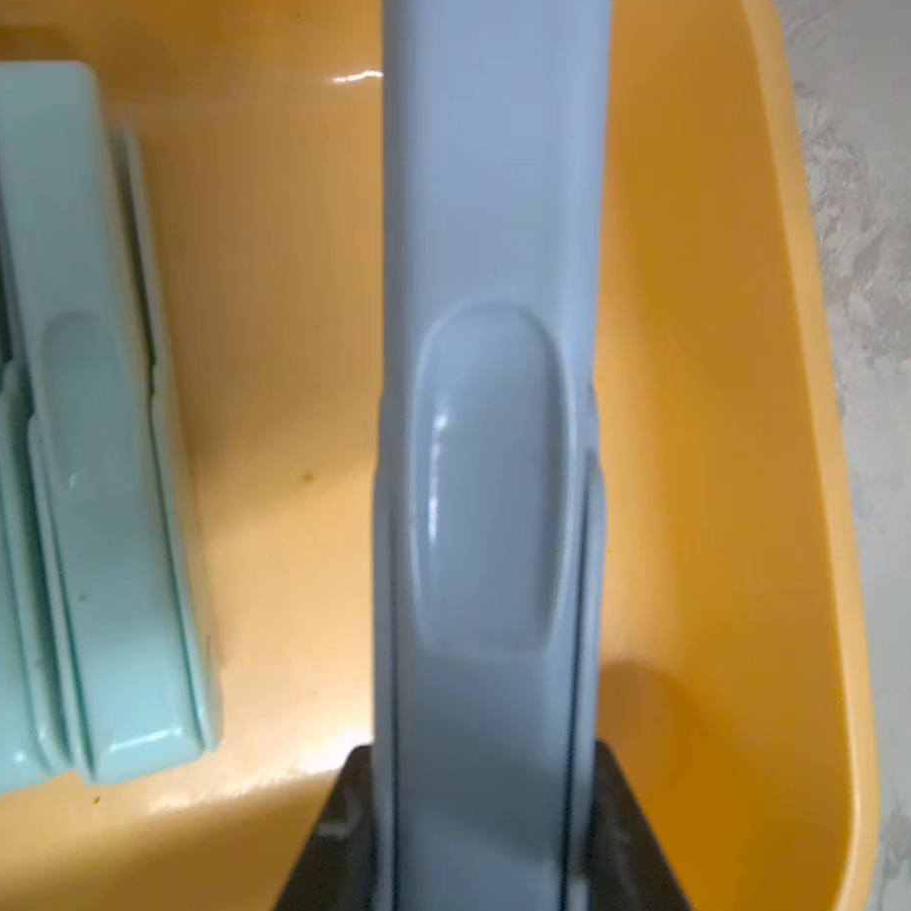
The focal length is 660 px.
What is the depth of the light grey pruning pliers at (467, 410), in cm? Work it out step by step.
True span ≈ 2.1 cm
Edge pixels: (382, 409), (597, 413)
Span in pixels = √((597 - 382)² + (413 - 409)²) = 215 px
Distance = focal length × true span / span in pixels = 660 × 2.1 / 215 = 6.4 cm
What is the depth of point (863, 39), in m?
0.23
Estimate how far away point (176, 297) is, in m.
0.16
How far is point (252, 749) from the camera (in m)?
0.17
